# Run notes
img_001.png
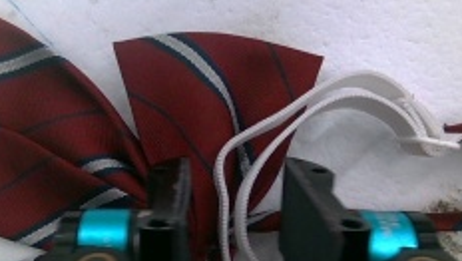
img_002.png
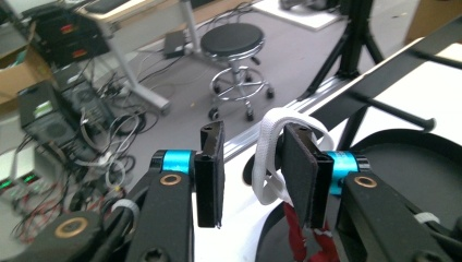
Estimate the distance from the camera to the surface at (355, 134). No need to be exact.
I'd say 21 cm.

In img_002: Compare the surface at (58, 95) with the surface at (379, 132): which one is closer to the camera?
The surface at (379, 132), it seems.

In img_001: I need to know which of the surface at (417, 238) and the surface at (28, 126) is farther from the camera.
The surface at (28, 126), it's more distant.

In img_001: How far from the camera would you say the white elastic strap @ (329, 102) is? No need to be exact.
I'd estimate 12 cm.

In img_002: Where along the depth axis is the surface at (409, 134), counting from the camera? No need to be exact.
That's 31 cm.

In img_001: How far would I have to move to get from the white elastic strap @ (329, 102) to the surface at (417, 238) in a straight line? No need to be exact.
Somewhere around 5 cm.

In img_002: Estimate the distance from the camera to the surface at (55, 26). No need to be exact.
197 cm or so.

